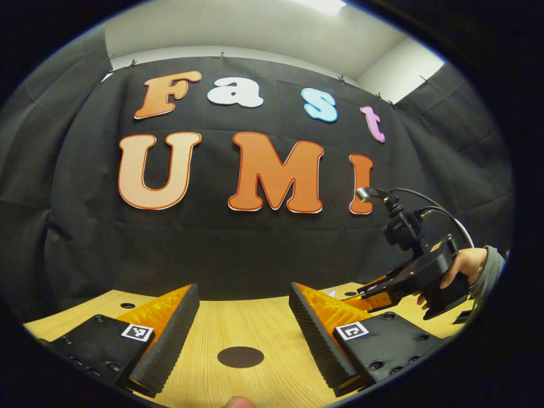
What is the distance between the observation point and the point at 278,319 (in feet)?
1.538

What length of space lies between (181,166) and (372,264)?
1038 mm

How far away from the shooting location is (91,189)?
1.304 feet

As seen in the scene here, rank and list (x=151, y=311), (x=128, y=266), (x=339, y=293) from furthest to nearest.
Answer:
1. (x=339, y=293)
2. (x=128, y=266)
3. (x=151, y=311)

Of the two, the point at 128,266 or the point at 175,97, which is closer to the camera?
the point at 128,266

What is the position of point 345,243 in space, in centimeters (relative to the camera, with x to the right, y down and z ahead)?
(33.6, 19.4, 75.5)

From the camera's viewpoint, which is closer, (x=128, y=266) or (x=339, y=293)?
(x=128, y=266)

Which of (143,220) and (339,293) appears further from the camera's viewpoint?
(339,293)

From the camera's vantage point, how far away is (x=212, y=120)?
59.5cm

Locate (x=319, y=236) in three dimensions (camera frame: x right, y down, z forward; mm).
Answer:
(197, 144, 708)

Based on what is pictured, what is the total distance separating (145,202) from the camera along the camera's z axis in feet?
1.598

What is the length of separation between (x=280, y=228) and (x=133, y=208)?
52.2cm

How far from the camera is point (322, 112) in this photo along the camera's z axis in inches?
29.51

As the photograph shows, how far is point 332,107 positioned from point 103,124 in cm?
106.1

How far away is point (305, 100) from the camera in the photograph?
736 millimetres

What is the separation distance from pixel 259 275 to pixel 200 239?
0.864ft

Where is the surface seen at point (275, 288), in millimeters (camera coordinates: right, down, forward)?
(27, 370, 640)

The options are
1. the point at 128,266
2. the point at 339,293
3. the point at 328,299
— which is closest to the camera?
the point at 328,299

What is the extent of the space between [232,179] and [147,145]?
0.352 metres

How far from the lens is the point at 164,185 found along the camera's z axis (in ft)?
1.698

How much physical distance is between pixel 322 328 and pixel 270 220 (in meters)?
0.562

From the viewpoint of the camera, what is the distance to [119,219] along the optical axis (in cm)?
45.0

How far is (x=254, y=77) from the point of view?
27.01 inches
